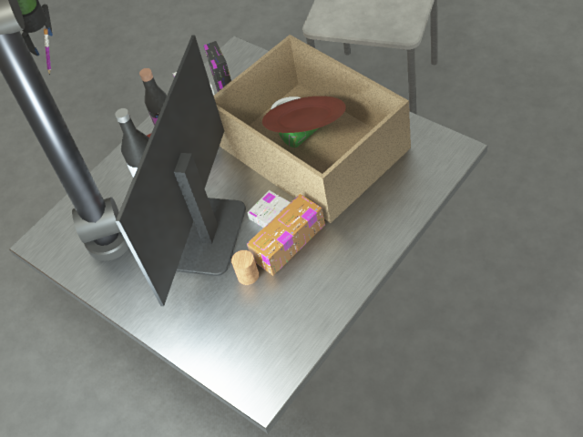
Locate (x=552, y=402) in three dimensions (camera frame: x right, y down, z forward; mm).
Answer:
(805, 569, 2563)

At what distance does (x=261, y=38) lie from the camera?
3.753m

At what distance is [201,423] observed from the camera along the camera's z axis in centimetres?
268.9

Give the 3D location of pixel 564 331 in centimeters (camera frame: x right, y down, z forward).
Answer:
(88.5, 36.8, 269.7)

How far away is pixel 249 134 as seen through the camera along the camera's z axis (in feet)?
6.564

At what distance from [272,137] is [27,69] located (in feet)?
2.422

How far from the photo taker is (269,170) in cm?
206.2

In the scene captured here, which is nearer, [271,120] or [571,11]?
[271,120]

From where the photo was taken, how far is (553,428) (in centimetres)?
251.6

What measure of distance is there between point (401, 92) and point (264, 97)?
4.405 feet

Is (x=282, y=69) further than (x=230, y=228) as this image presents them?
Yes

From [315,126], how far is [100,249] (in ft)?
1.959

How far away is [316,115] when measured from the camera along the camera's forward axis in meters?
2.032

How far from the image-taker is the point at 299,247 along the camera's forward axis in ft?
6.419

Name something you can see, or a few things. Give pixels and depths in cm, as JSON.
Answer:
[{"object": "cylinder", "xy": [245, 267], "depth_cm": 187.5}, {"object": "box", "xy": [267, 208], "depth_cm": 201.7}]

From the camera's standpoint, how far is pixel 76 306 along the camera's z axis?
9.947ft

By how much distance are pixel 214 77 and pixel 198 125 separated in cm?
35.3
